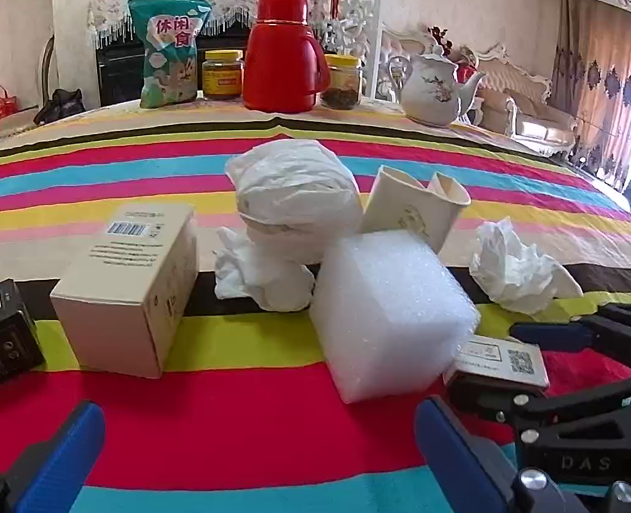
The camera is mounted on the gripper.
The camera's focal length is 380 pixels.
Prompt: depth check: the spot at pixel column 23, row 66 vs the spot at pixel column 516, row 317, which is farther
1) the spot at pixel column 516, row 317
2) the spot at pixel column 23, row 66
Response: 2) the spot at pixel column 23, row 66

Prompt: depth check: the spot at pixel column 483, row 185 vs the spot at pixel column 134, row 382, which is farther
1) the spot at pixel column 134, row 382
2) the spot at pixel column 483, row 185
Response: 2) the spot at pixel column 483, row 185

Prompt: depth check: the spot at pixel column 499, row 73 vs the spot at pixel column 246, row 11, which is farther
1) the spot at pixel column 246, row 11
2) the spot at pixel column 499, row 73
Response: 2) the spot at pixel column 499, row 73

